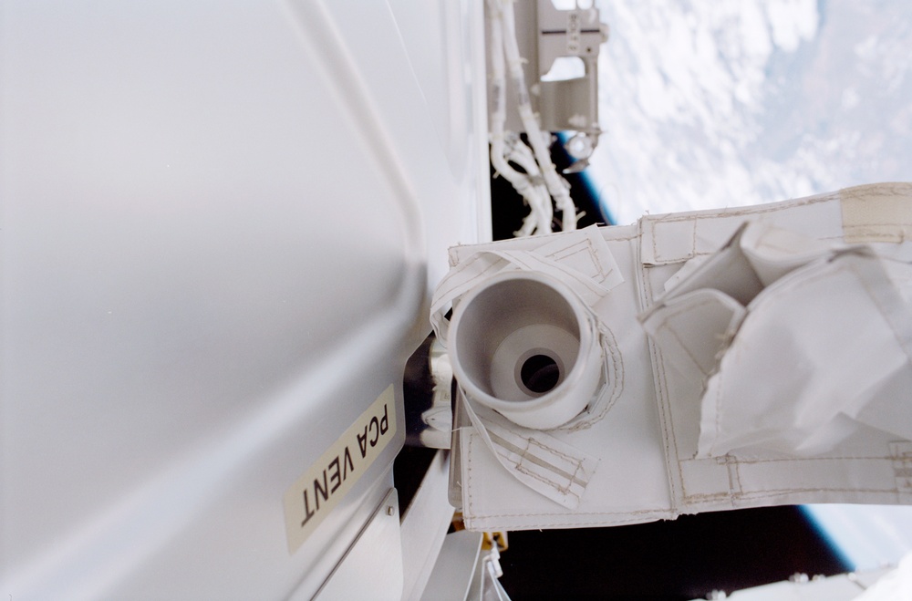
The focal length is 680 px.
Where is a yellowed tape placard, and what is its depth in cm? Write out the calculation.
Position in the image: (337, 469)
Edge pixels: (288, 551), (394, 394)
Apparent span = sqrt((394 - 288)^2 + (551 - 394)^2) = 189 px
Real span: about 12.5 cm
Depth = focal length * real span / apparent span = 680 * 12.5 / 189 = 45.0 cm
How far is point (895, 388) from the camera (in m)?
0.378
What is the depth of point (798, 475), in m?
0.431
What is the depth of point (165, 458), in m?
0.342
